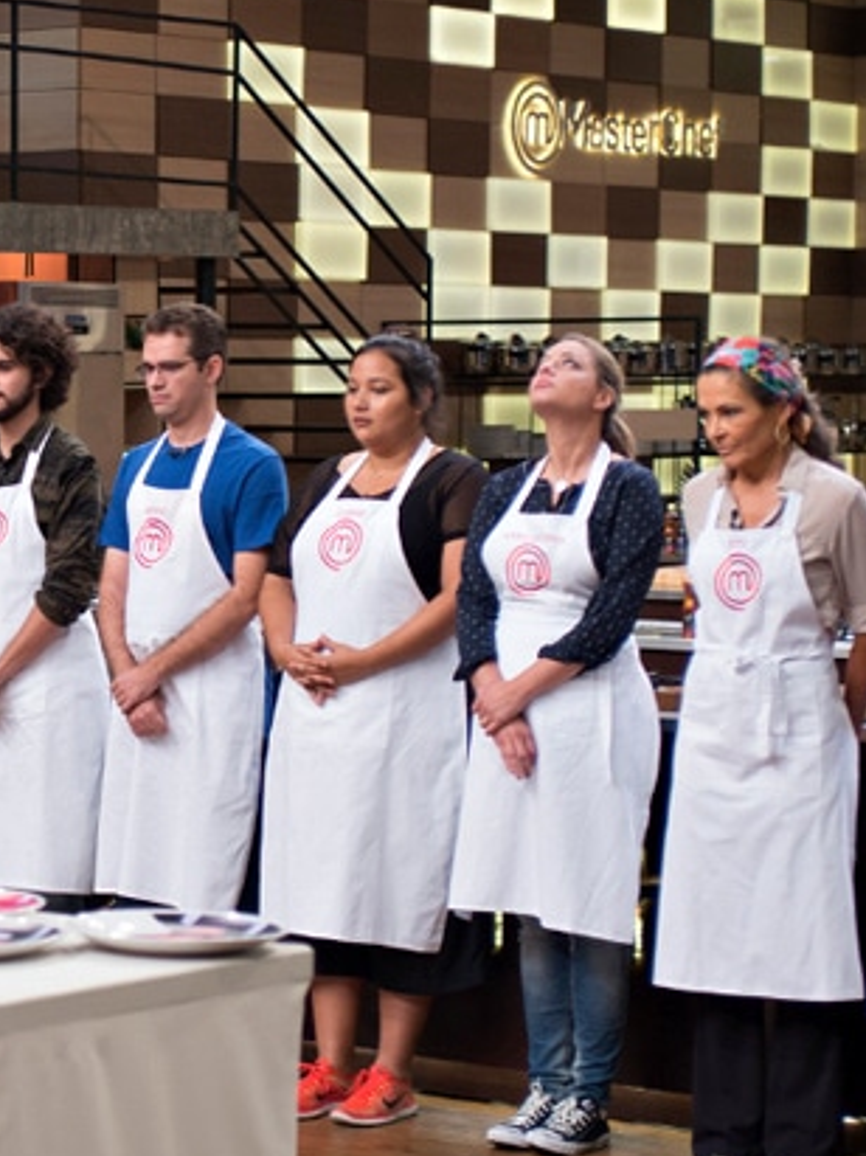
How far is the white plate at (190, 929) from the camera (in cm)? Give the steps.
Edges: (79, 929), (280, 938)
Actual size ≈ 21.1 cm
Size in the image = √((280 − 79)² + (938 − 929)²) = 201 px
Focal length ≈ 3020 px
Depth = focal length × actual size / size in the image = 3020 × 21.1 / 201 = 317.0 cm
